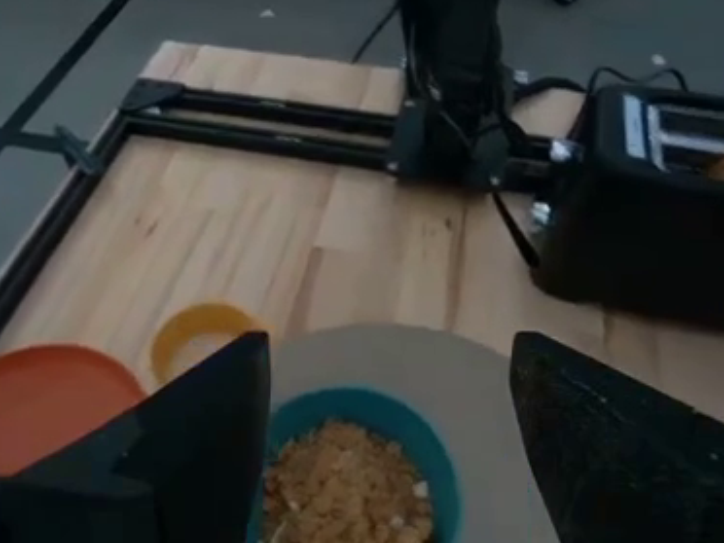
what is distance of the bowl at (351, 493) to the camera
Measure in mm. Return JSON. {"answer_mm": 423}
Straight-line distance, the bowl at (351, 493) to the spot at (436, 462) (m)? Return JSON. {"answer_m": 0.063}
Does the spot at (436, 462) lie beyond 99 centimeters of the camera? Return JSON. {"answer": false}
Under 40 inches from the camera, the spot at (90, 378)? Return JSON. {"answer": true}
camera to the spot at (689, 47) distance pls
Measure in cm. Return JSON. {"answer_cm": 229.4}
